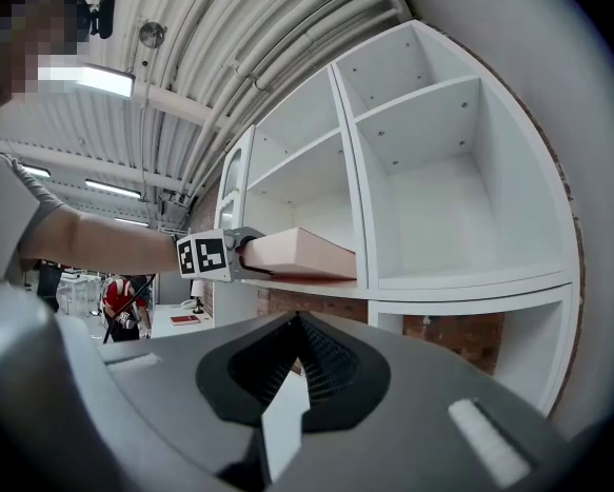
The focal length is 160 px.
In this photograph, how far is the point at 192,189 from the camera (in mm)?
2116

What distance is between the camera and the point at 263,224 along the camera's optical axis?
0.57 m

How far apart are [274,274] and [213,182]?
8.003ft

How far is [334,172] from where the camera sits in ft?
1.42

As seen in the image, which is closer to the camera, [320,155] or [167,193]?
[320,155]

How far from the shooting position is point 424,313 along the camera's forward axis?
172 mm

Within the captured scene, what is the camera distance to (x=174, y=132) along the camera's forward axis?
1.38 meters

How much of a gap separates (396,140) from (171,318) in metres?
1.98

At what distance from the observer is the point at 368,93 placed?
0.40 meters

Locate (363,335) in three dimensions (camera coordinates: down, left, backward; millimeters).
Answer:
(45, -29, -73)

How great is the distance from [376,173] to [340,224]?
0.25m

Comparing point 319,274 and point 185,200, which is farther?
point 185,200

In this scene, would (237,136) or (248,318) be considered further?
(237,136)

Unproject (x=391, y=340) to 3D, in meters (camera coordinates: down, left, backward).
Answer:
(0.046, -0.040, -0.066)

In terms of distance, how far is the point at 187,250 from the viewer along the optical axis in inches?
8.37

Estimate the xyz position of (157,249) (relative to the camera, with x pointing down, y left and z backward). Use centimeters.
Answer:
(1.1, 29.8, -24.7)

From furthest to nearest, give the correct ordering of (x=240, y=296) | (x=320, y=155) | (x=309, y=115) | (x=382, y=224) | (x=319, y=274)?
(x=240, y=296), (x=309, y=115), (x=320, y=155), (x=319, y=274), (x=382, y=224)

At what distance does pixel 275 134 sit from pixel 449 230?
740 millimetres

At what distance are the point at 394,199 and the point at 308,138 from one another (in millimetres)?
489

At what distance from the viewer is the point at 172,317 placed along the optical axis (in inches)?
47.54

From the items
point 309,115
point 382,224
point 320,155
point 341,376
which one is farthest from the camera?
point 309,115

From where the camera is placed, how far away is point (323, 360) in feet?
0.24

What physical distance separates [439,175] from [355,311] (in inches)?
19.91
